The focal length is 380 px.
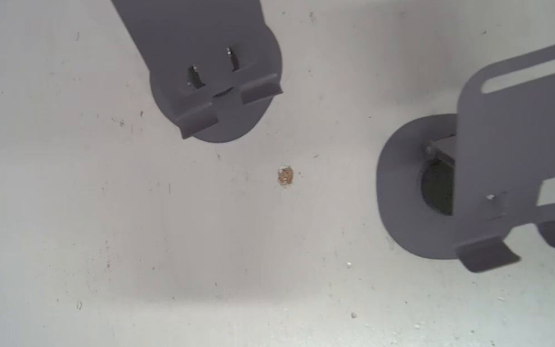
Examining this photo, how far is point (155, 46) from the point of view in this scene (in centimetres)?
17.1

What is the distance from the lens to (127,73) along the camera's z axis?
247 millimetres

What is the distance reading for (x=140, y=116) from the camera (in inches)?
9.70

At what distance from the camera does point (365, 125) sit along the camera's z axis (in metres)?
0.249

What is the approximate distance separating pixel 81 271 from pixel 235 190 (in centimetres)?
12.0

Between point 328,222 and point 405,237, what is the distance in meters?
0.046

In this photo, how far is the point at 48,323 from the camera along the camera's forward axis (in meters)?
0.240

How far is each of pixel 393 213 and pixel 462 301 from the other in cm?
6.4

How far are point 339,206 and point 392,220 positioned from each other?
33 millimetres

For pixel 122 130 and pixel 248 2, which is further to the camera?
pixel 122 130

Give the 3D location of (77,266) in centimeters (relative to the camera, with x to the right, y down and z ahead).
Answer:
(-13.9, 6.2, 24.2)

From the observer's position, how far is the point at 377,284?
9.67 inches

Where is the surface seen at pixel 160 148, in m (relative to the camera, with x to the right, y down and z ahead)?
(-0.079, -0.015, 0.246)

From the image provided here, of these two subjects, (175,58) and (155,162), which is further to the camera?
(155,162)

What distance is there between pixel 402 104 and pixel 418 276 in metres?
0.100

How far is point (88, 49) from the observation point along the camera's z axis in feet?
0.811

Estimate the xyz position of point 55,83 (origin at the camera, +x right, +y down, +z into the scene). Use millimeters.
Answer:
(-155, -59, 246)

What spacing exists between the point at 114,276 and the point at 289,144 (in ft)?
0.477

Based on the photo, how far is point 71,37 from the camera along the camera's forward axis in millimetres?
247

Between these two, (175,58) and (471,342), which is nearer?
(175,58)

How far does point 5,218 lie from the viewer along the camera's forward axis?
0.242 m
